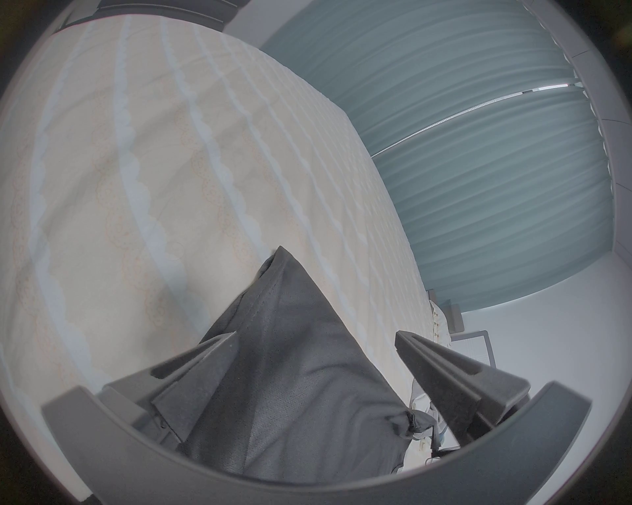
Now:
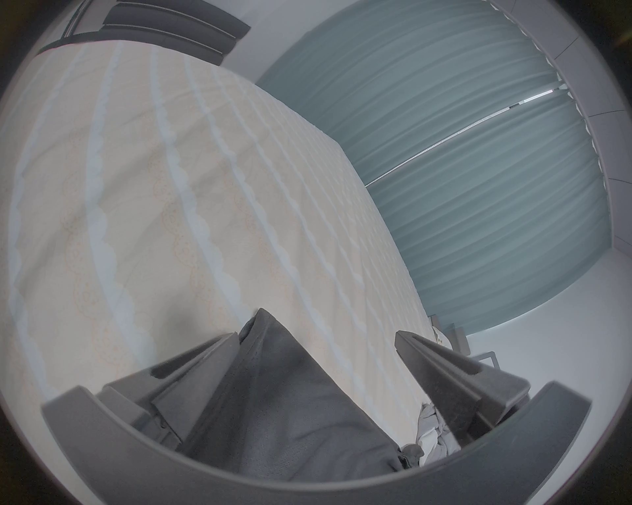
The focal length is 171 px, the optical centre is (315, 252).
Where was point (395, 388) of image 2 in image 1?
[393, 345]
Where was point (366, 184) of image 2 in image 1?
[372, 155]
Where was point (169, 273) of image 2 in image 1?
[199, 210]
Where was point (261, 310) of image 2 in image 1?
[280, 247]
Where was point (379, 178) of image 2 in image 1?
[385, 149]
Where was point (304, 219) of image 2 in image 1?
[314, 178]
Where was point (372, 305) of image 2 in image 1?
[374, 265]
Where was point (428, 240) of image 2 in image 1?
[430, 215]
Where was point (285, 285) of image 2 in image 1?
[299, 232]
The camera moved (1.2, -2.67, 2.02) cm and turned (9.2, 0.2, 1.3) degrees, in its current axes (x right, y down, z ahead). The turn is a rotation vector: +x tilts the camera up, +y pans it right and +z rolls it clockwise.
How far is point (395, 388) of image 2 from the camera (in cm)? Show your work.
Same point in image 1: (393, 345)
Lens distortion: too large to triangulate
Depth ≈ 27.4 cm
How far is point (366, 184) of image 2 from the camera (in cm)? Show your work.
Same point in image 1: (372, 155)
Lens distortion: too large to triangulate
Depth ≈ 124.9 cm
